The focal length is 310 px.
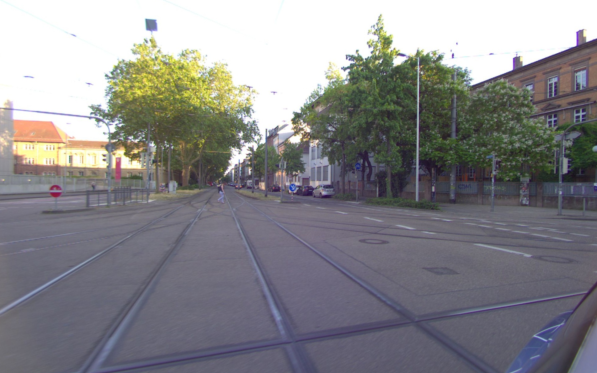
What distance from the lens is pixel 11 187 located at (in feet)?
122

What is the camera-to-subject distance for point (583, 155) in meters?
28.3

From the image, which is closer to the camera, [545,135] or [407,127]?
[545,135]

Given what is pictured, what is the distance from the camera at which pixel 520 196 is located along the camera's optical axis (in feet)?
74.7

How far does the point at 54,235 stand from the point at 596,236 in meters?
16.0

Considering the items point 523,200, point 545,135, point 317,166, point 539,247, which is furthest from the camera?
point 317,166

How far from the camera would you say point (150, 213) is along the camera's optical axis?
15.2 metres

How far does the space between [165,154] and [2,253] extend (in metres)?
36.6

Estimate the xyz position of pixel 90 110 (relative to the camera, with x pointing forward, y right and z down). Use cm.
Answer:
(2952, -1996, -703)

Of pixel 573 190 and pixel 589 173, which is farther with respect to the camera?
pixel 589 173

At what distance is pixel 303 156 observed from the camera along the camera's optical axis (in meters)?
63.5

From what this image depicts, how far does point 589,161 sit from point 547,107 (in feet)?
35.1

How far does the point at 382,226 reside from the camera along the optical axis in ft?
37.4

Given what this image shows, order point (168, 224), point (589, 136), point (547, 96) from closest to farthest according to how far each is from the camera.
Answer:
point (168, 224), point (589, 136), point (547, 96)

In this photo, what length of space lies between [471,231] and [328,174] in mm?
38327

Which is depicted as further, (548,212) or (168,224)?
(548,212)

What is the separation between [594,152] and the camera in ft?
89.0

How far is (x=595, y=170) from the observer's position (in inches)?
1213

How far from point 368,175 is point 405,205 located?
61.8 feet

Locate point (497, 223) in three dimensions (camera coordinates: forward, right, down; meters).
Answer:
(12.33, 7.80, 1.39)

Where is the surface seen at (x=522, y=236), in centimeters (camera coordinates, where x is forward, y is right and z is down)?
(942, 668, 142)

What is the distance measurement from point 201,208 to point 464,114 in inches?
840

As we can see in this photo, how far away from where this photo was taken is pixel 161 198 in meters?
26.6
